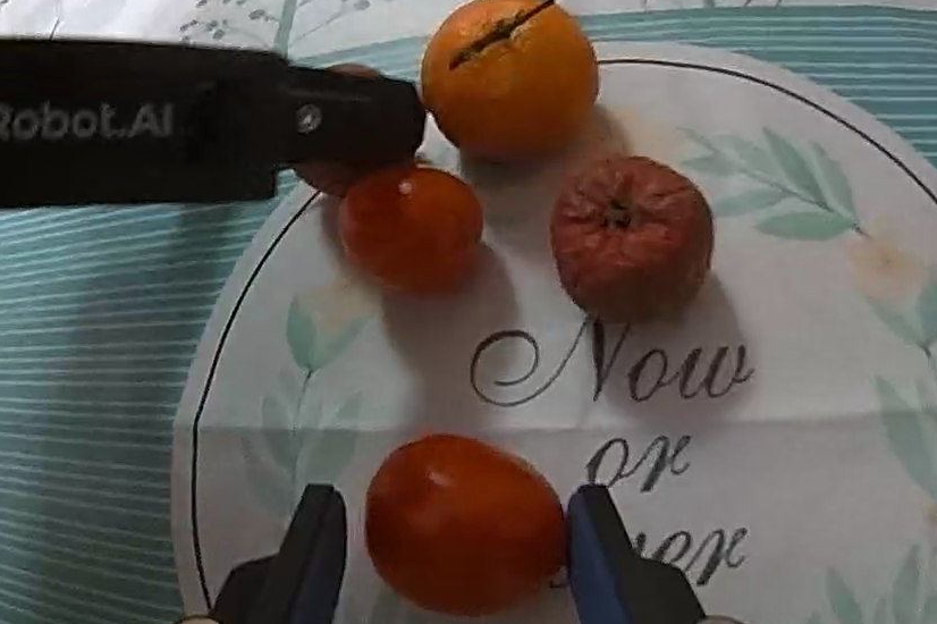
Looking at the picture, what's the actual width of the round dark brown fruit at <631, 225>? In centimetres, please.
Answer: 3.1 centimetres
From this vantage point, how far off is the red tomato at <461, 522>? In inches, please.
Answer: 4.3 inches
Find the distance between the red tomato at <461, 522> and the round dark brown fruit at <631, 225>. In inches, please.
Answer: 2.3 inches
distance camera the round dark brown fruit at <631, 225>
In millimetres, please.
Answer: 120 millimetres
